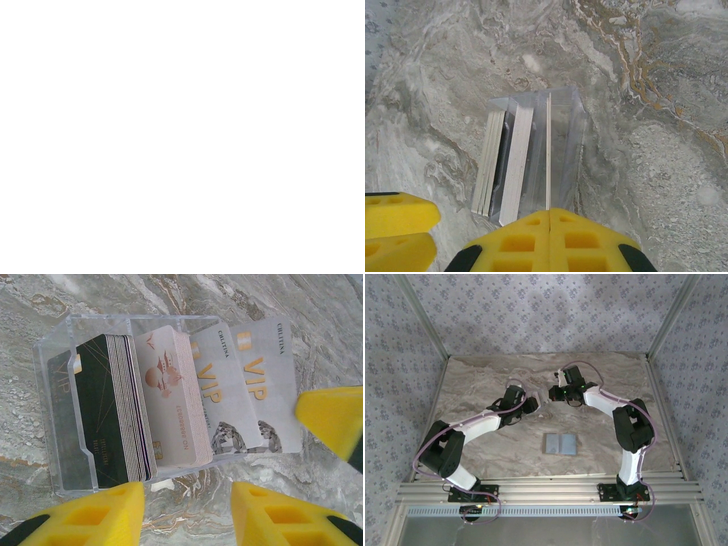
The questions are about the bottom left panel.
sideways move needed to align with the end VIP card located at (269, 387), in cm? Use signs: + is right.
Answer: 5.4
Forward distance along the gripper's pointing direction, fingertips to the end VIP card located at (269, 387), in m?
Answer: 0.069
